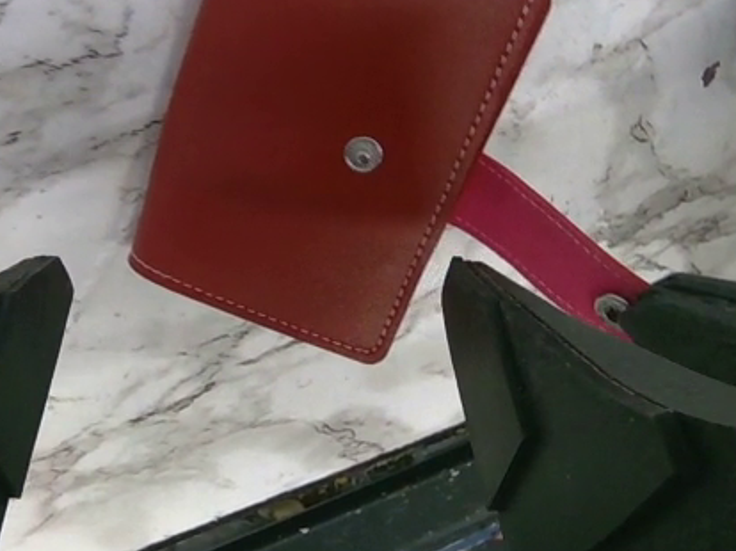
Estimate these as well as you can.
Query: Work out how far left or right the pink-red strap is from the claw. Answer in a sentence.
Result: Lining my fingers up with the pink-red strap takes a sideways move of 5.8 centimetres right.
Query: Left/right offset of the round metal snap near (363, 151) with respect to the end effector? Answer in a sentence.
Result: The TCP must translate sideways to align with the round metal snap near (363, 151), by 2.6 centimetres right.
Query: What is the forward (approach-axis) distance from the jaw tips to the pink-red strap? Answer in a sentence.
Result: The forward distance from the fingertips along the gripper's pointing direction to the pink-red strap is 2.2 centimetres.
